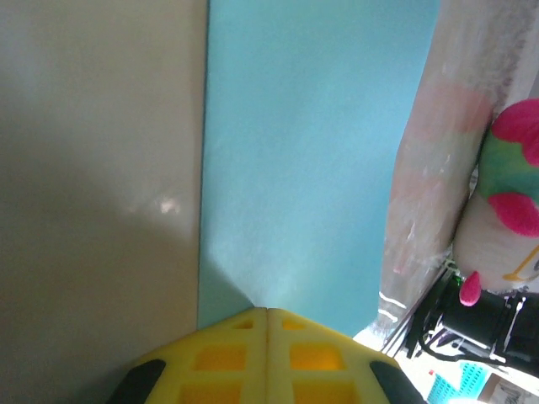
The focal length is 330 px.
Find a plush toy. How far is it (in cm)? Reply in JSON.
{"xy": [497, 236], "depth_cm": 30.0}
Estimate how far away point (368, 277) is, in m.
0.165
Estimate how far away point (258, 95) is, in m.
0.067
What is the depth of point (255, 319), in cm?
8.3
